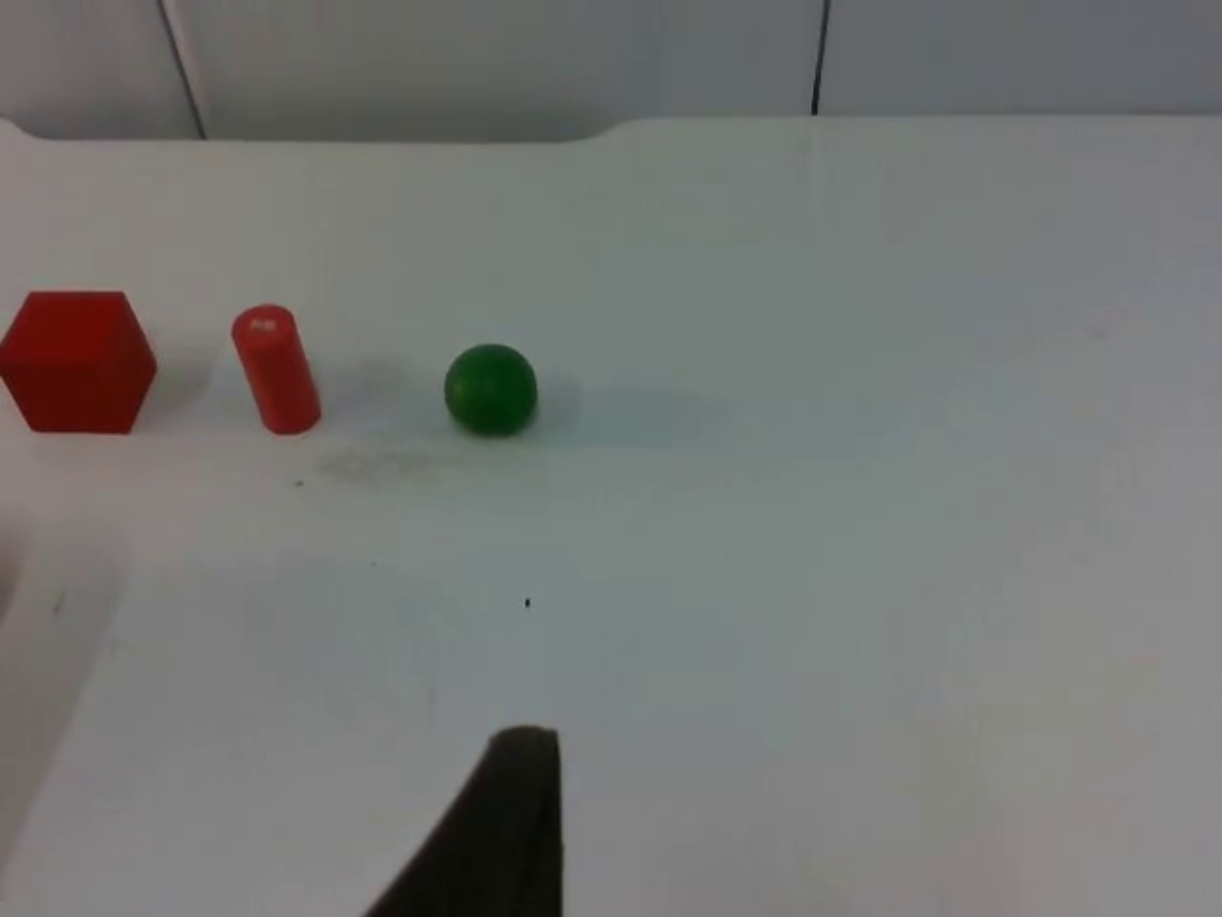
Ignore everything else; how wide is the green ball near column 489, row 388 in mm?
44 mm.
i wonder if the upright red cylinder near column 279, row 369 is wider than 45 mm
True or false?
False.
length the upright red cylinder near column 279, row 369 please
In mm, please.
66 mm.
